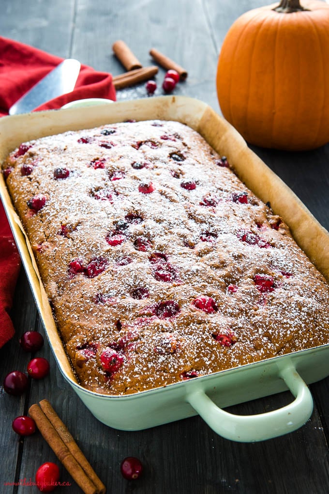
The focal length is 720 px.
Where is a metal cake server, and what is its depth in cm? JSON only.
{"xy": [49, 87], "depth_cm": 102.6}
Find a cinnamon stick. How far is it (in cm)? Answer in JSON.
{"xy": [134, 76], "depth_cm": 107.6}
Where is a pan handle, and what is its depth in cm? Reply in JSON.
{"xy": [261, 420], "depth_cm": 63.2}
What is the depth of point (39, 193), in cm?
82.5
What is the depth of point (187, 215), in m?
0.797
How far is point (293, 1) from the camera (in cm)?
90.9
